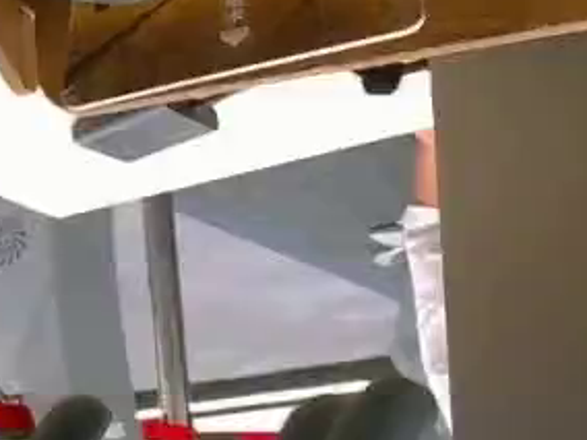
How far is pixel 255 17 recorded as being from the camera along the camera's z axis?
135 mm

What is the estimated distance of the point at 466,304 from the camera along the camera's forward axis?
30.4 centimetres

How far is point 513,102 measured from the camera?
33.3 cm

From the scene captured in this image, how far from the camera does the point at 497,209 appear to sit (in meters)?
0.316

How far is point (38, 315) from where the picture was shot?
57.77 inches

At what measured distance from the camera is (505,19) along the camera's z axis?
163mm

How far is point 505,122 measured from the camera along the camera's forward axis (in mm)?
330

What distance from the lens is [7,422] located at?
54.47 inches

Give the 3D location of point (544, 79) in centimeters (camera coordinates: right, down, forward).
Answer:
(8.8, -4.9, 33.3)

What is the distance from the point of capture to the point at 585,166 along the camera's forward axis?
0.313m

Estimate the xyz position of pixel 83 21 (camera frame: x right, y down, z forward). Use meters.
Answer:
(-0.033, -0.031, 0.143)

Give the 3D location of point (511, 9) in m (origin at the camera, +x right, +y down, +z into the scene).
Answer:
(0.037, -0.036, 0.163)
